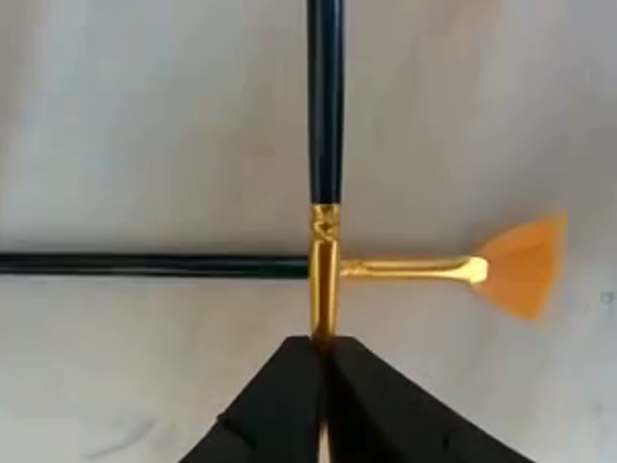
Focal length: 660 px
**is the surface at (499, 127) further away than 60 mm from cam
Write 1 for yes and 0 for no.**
1

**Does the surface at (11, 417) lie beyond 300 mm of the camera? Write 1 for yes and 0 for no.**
0

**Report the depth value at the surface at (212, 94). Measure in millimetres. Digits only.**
135

